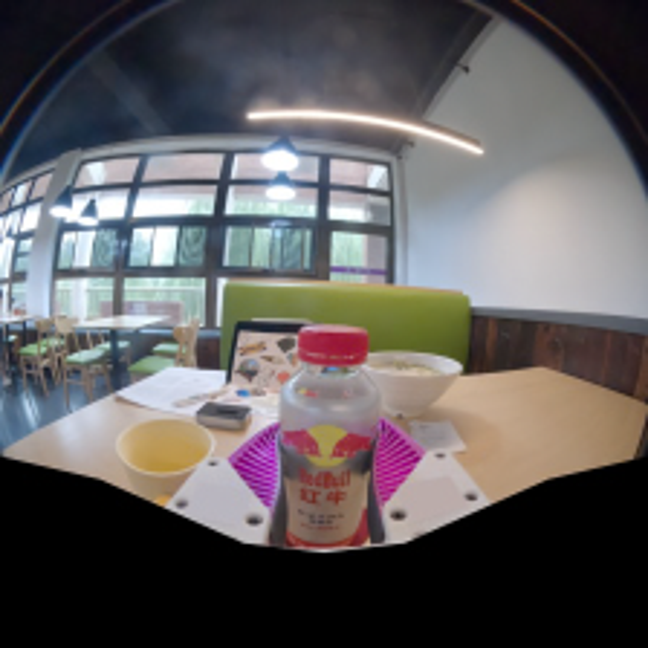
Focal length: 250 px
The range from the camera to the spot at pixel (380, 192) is 119.5 in.
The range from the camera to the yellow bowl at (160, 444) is 7.2 in.
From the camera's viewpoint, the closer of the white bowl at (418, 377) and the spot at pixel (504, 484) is the spot at pixel (504, 484).
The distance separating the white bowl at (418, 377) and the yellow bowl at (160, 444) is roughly 13.5 in.
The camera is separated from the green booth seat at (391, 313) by 47.5 in.
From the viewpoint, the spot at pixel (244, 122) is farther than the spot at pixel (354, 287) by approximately 43.3 in.
